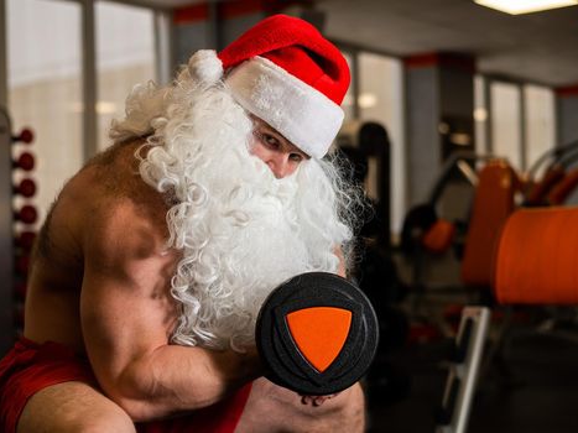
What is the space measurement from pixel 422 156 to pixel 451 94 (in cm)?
68

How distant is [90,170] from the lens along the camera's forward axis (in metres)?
1.49

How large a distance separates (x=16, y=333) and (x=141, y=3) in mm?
3111

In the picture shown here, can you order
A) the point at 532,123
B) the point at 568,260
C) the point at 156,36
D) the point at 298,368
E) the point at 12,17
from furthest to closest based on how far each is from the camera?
the point at 532,123 → the point at 156,36 → the point at 12,17 → the point at 568,260 → the point at 298,368

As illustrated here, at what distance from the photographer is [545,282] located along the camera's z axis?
7.12ft

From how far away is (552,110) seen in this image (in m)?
7.58

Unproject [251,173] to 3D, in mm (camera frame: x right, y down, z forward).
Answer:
(-60, -69, 1420)

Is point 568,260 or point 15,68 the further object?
point 15,68

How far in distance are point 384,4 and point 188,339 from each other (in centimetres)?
525

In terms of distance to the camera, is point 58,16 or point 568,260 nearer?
point 568,260

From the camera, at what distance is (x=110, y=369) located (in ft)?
4.36

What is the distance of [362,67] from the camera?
8444 millimetres

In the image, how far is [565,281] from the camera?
213 centimetres

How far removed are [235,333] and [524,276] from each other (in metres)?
1.04

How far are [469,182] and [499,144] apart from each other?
3.71 m

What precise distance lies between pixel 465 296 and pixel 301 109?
504 centimetres

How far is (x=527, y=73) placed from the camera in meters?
7.99

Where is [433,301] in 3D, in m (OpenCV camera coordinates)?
(0.99, 0.58, 5.96)

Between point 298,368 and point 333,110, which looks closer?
point 298,368

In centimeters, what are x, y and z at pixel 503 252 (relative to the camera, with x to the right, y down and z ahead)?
(55, 9, 225)

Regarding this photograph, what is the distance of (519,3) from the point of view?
5.41 m

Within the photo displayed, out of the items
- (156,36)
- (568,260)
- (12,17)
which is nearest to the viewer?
(568,260)

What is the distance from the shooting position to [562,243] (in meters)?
2.15
